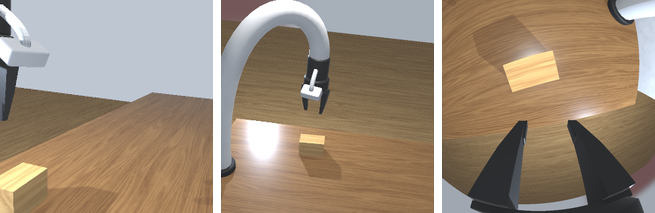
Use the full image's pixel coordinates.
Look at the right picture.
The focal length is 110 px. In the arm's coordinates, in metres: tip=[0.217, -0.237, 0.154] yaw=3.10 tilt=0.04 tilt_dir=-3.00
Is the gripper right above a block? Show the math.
Block: at (531, 71)
Spot straight below the gripper: (541, 89)
Gap right in the image ≈ -0.019 m
Gap up in the image ≈ 0.048 m
Image right, in the arm's axes = (cos(yaw), sin(yaw)) = (cos(3.10), sin(3.10)) = (-0.999, 0.042)
Image up, in the arm's axes = (-sin(yaw), cos(yaw)) = (-0.042, -0.999)
Move = gap right · image right + gap up · image up = -0.019 · (-0.999, 0.042) + 0.048 · (-0.042, -0.999) = (0.017, -0.049) m
New position = tip + move = (0.217, -0.237) + (0.017, -0.049) = (0.234, -0.286) m
Length of the move = √(0.017² + (-0.049)²) = 0.052 m
Lined up (within 0.02 m)? 0.052 ≥ 0.02, so no
